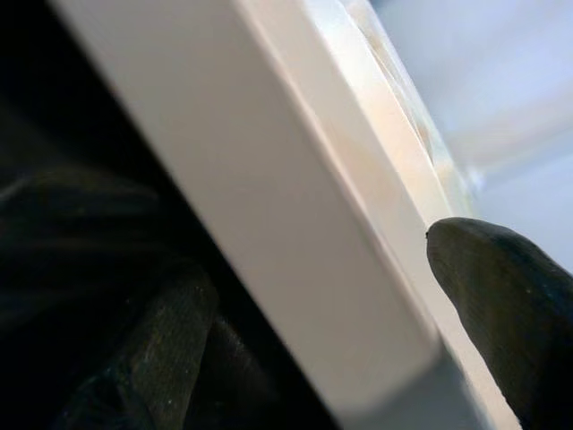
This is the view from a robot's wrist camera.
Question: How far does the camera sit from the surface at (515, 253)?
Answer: about 0.069 m

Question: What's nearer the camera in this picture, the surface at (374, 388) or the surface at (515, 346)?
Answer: the surface at (515, 346)

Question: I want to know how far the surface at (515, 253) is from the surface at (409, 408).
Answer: about 0.050 m

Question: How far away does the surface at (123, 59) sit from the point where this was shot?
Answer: about 0.087 m

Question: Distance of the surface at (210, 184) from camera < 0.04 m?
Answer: no

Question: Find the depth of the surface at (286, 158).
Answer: about 0.086 m

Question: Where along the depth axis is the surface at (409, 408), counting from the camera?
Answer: about 0.091 m

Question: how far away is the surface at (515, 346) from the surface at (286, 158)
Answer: about 0.060 m

